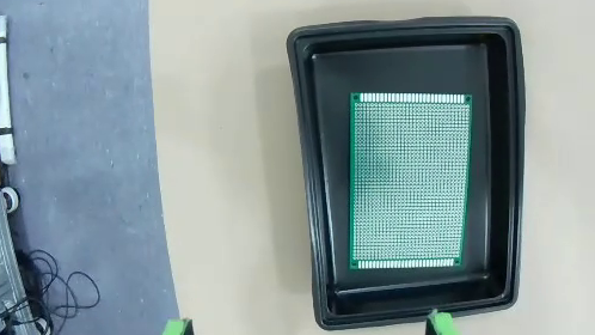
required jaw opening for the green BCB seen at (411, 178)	8.0 cm
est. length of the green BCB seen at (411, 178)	11.9 cm
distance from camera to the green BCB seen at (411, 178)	27.7 cm
